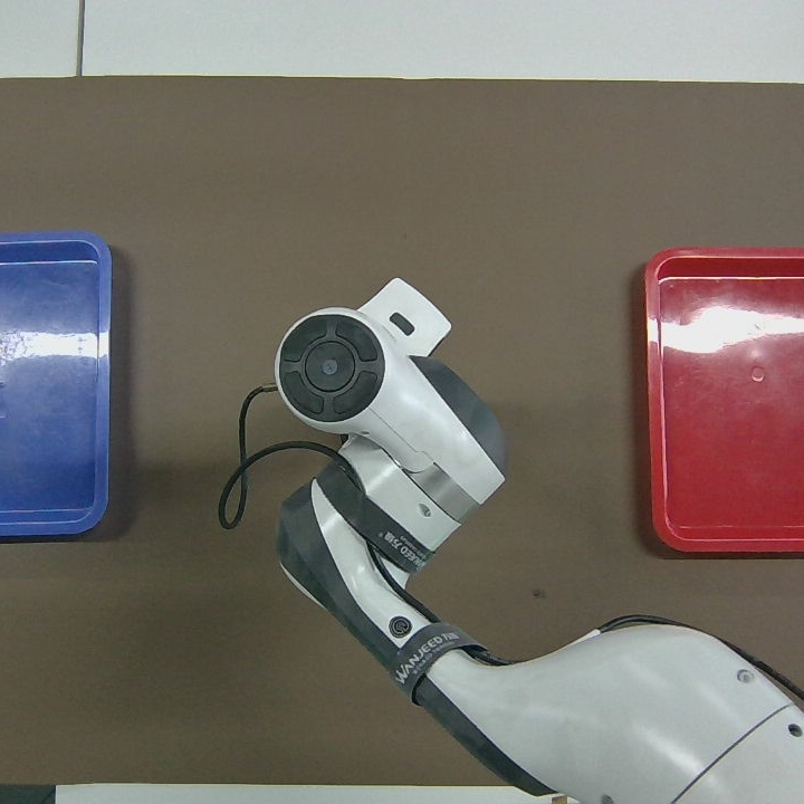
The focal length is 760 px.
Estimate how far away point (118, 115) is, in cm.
89.4
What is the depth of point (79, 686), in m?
0.817
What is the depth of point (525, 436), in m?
0.852
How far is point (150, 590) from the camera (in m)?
0.838
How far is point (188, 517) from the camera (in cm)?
84.6
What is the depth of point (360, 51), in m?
0.910
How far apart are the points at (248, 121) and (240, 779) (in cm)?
73.4
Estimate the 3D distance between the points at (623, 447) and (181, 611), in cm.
52.0
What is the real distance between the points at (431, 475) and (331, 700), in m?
0.426
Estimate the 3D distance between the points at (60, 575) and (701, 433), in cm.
72.3
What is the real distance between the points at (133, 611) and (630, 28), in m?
0.886
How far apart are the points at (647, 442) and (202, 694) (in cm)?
55.4
